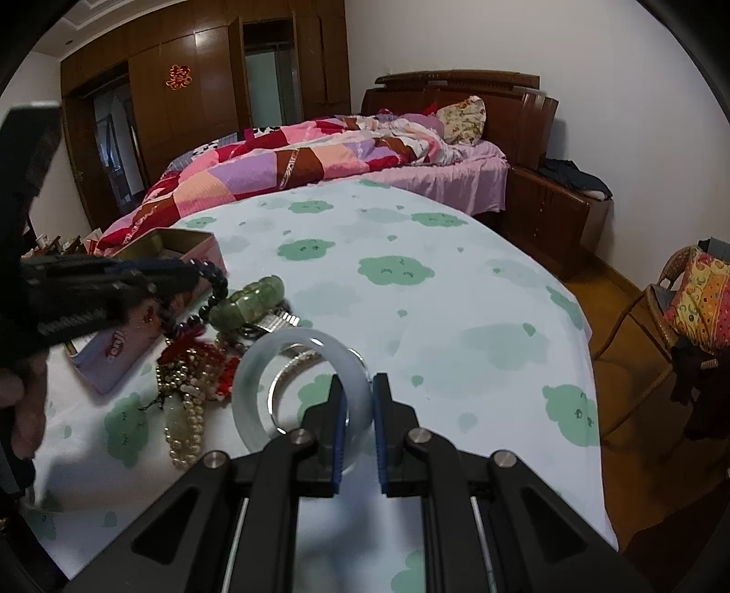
1. Out of the spot at (577, 423) and the spot at (488, 261), which is closer in?
It's the spot at (577, 423).
2. The spot at (513, 275) closer than 10 cm to the lens?
no
3. What distance is the spot at (569, 181) from the camera at? In centimetres, please. Round it.
Looks like 98 cm.
4. Let me check the distance from the spot at (569, 181) to the spot at (446, 465). In centimetres, please. Round it.
Roughly 155 cm.
